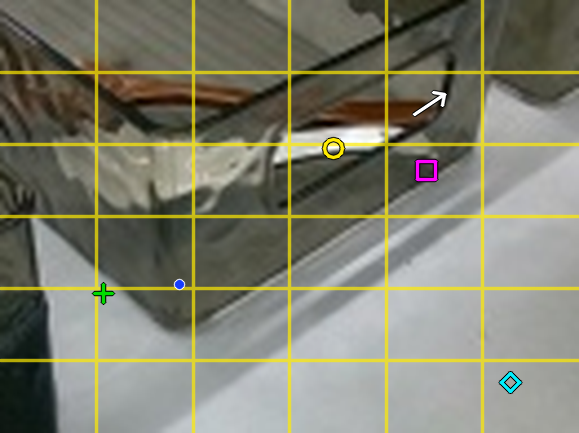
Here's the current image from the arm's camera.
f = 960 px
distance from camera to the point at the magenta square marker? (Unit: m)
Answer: 0.348
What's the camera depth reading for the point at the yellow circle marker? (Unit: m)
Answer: 0.339
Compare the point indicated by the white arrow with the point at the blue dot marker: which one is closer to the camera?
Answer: point at the blue dot marker
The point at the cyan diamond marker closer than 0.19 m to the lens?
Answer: no
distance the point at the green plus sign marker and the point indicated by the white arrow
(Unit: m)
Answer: 0.132
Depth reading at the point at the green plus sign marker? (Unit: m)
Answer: 0.307
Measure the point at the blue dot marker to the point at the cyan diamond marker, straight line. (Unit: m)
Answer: 0.104
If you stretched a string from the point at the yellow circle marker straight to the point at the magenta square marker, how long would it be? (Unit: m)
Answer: 0.036
